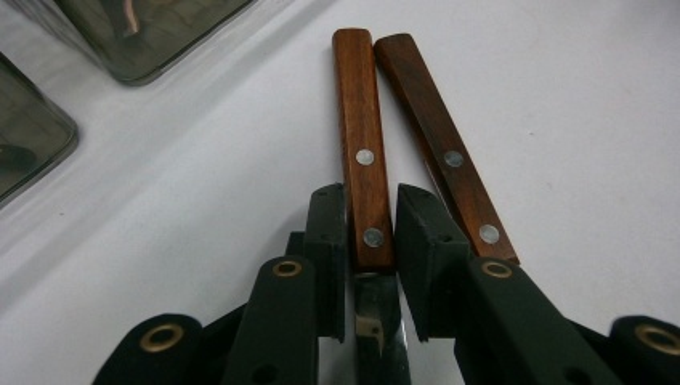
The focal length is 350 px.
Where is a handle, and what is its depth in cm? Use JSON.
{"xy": [449, 164], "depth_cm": 11.3}
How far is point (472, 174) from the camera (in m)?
0.111
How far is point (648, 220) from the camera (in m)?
0.116
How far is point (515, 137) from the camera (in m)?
0.130
